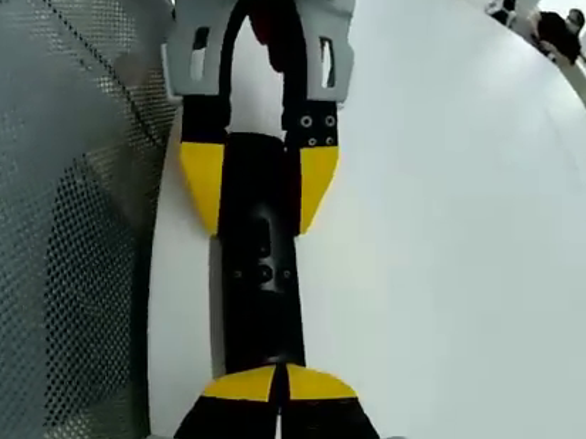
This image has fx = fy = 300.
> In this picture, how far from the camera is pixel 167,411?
The depth is 11 centimetres.
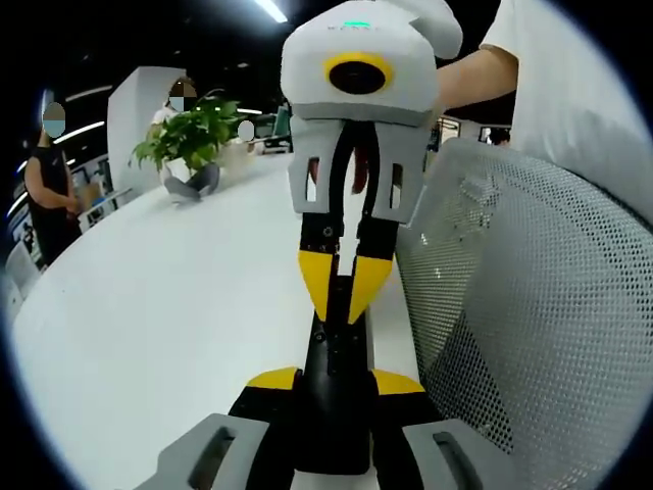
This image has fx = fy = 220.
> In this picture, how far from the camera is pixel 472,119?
The depth is 389 centimetres.
